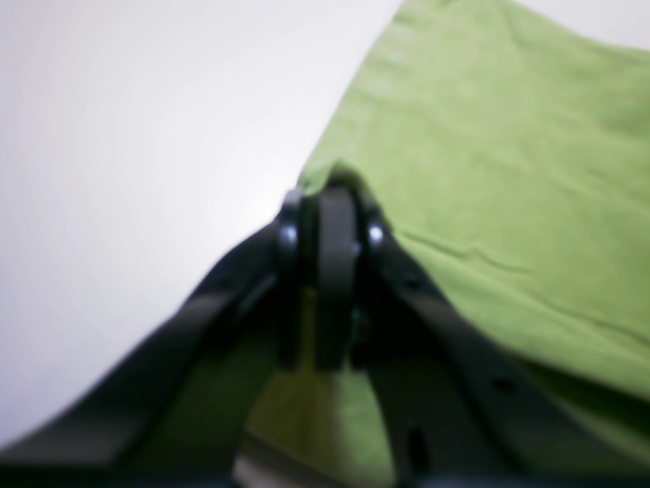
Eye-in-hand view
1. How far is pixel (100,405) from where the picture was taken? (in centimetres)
5.5
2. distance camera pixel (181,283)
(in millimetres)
178
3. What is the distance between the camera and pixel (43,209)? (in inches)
7.5
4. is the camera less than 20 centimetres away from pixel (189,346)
yes
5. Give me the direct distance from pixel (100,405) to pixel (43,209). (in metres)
0.170
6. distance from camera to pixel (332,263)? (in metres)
0.098
